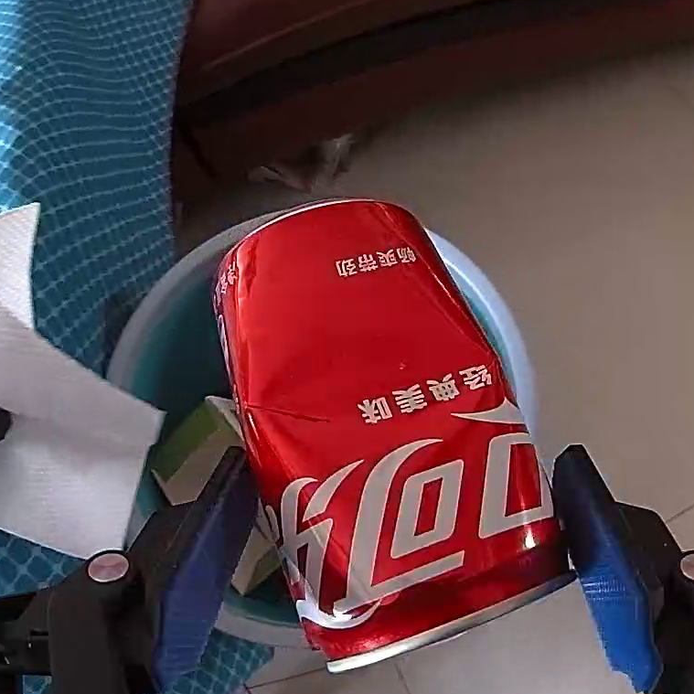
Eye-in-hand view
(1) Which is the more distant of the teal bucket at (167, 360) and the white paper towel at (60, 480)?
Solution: the teal bucket
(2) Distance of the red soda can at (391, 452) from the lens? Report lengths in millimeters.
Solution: 97 millimeters
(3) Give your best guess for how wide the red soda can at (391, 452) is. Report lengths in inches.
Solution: 2.0 inches
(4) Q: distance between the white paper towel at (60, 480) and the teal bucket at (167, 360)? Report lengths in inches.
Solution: 5.5 inches
